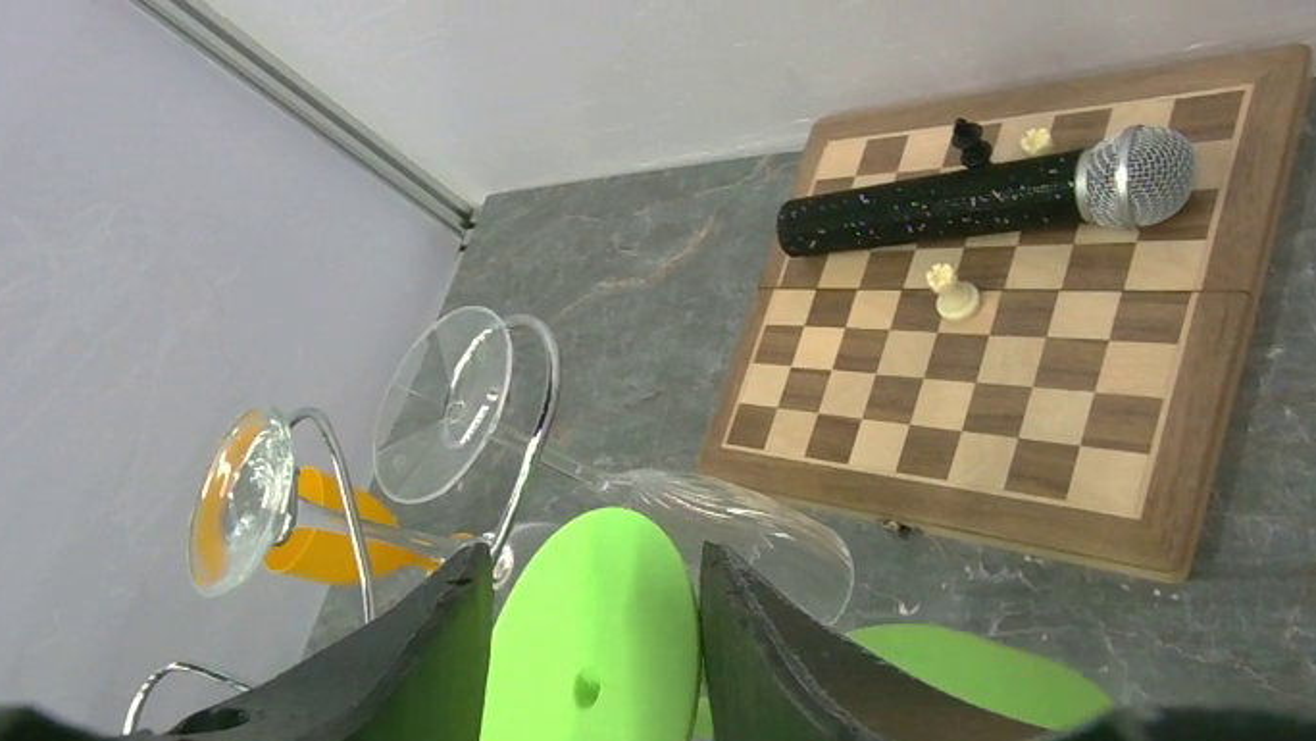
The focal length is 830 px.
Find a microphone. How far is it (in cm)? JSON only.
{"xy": [1118, 183], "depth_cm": 41.0}
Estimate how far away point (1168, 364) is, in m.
0.409
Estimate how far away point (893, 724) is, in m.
0.071
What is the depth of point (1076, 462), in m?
0.421
